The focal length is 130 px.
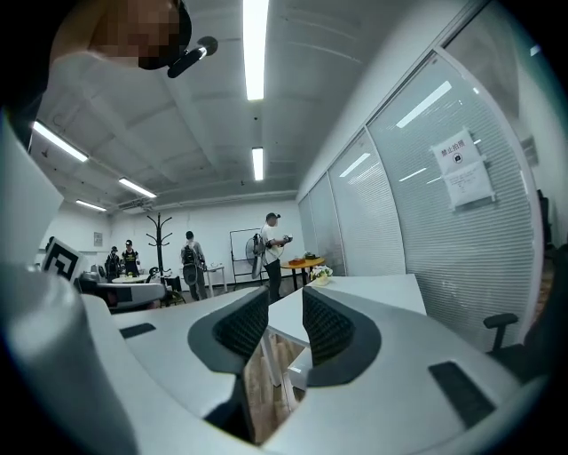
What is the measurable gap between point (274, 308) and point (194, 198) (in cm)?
484.6

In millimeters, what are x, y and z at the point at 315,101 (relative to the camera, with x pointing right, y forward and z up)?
(576, 2037, 2338)

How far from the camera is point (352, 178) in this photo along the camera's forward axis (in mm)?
1709

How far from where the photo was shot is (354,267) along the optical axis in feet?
6.29

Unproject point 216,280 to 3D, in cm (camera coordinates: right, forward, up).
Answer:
(-226.3, 398.9, -187.7)

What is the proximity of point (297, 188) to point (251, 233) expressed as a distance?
2.09 meters

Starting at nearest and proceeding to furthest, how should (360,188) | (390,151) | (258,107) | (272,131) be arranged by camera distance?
(390,151)
(360,188)
(258,107)
(272,131)

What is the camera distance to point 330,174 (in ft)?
7.45

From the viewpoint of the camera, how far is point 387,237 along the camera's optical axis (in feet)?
4.16

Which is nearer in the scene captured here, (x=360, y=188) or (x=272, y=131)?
(x=360, y=188)

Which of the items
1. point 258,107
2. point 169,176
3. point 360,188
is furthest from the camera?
point 169,176

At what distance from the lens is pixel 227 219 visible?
14.409 ft

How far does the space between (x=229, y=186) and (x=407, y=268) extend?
5.04 meters

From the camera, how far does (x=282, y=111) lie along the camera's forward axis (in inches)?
89.05

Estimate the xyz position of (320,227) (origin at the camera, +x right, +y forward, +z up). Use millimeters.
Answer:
(809, 3025, -99)

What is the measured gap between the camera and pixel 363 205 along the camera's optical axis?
1.59 metres

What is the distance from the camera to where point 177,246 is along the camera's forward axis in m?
4.00

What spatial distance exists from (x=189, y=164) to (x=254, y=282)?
4.22 m

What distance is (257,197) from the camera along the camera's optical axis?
438.4 centimetres

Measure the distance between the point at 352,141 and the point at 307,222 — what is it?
8.559 feet

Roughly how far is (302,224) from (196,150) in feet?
12.58

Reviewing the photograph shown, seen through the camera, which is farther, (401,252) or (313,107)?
(313,107)

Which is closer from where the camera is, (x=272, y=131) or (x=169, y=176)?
(x=272, y=131)
